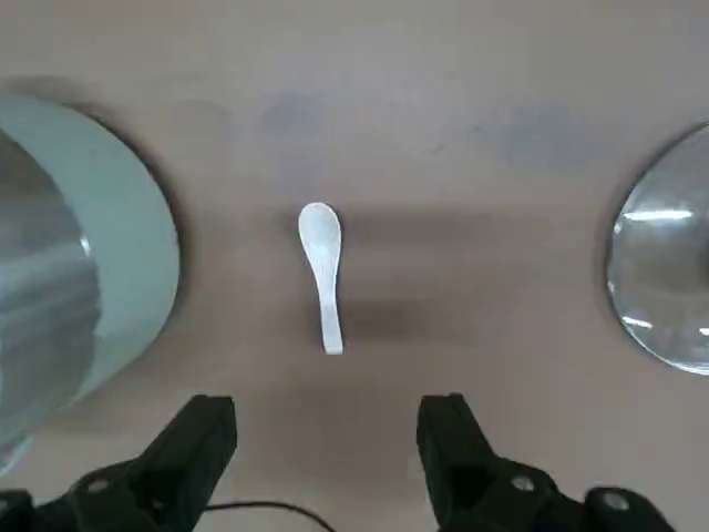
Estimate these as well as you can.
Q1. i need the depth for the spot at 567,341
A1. 40.8 cm

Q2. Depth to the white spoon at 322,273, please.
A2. 38.9 cm

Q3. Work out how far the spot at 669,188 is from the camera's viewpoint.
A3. 36.0 cm

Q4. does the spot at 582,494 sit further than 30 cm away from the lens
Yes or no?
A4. Yes

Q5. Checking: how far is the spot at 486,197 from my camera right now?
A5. 37.6 cm

